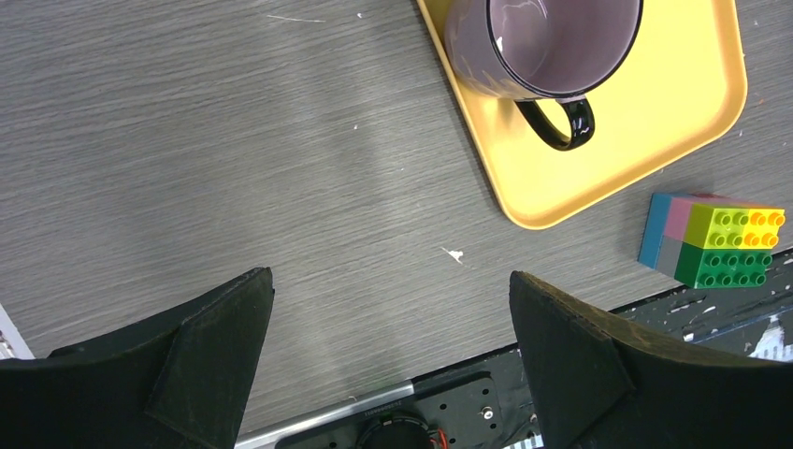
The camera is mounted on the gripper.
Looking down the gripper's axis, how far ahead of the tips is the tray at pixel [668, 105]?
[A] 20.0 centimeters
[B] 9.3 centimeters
A
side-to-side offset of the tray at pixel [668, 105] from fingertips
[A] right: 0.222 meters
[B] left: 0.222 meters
A
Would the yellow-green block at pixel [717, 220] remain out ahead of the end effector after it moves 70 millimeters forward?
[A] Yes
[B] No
A
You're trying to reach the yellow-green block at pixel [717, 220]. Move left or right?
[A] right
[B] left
A
